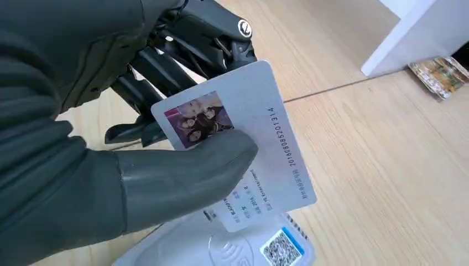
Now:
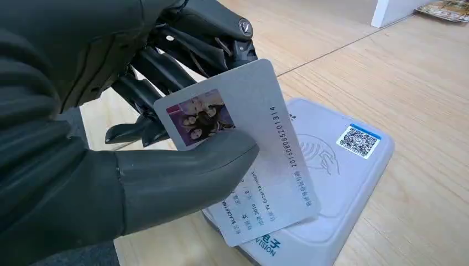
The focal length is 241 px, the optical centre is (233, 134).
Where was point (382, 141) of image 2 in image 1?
[302, 258]
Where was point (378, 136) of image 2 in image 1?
[301, 249]
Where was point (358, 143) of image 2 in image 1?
[279, 254]
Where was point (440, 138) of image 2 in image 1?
[359, 242]
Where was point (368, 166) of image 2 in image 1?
out of view
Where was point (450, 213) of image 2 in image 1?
out of view
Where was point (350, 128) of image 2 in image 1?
[280, 232]
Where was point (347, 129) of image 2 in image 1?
[276, 233]
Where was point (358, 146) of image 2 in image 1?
[278, 258]
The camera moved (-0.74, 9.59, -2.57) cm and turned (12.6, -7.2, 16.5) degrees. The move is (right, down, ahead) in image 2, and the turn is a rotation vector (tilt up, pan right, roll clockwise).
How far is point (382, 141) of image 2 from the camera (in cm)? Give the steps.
In image 1: (302, 258)
Lens distortion: small
With the camera's turn undone = (302, 258) rotated by (-12.6, 7.2, -16.5) degrees = (398, 308)
Parallax in y = 308 - 141 = 167 px
Pixels from centre = 308 - 134 = 174 px
Depth = (focal length * move down - pixels from centre * move ahead) / parallax = (241 * 9.59 - 174 * (-2.57)) / 167 = (2311.19 - (-447.18)) / 167 = 2758.37 / 167 = 16.5 cm
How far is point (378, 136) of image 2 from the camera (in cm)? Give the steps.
In image 1: (301, 249)
Lens distortion: small
With the camera's turn undone = (301, 249) rotated by (-12.6, 7.2, -16.5) degrees = (392, 296)
Parallax in y = 296 - 136 = 160 px
Pixels from centre = 296 - 134 = 162 px
Depth = (focal length * move down - pixels from centre * move ahead) / parallax = (241 * 9.59 - 162 * (-2.57)) / 160 = (2311.19 - (-416.34)) / 160 = 2727.53 / 160 = 17.0 cm
